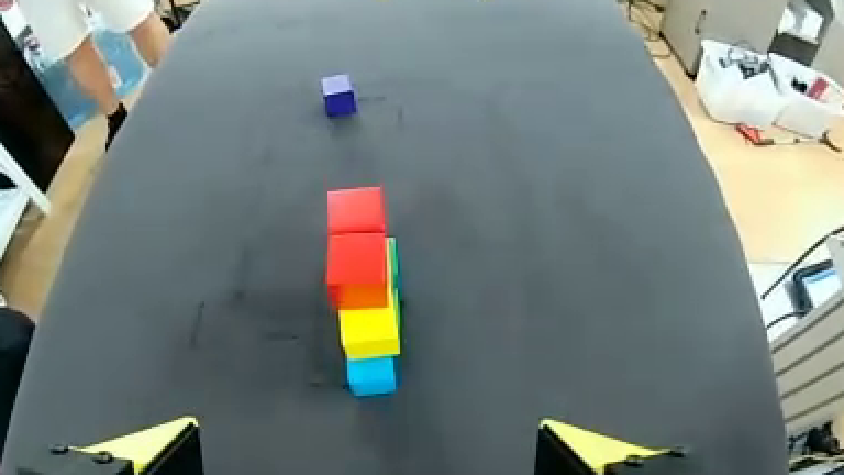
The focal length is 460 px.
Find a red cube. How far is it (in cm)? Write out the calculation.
Location: (352, 210)
Opposite edges: (327, 212), (384, 209)
Span in pixels = sqrt((384 - 327)^2 + (212 - 209)^2) = 57 px
Physical span: about 3.2 cm
Distance from the camera = focal length * physical span / span in pixels = 460 * 3.2 / 57 = 25.8 cm
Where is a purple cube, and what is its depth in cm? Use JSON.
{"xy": [337, 89], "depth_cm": 45.0}
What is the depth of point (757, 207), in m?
1.199
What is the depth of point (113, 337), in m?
0.356
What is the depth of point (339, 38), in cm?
55.2
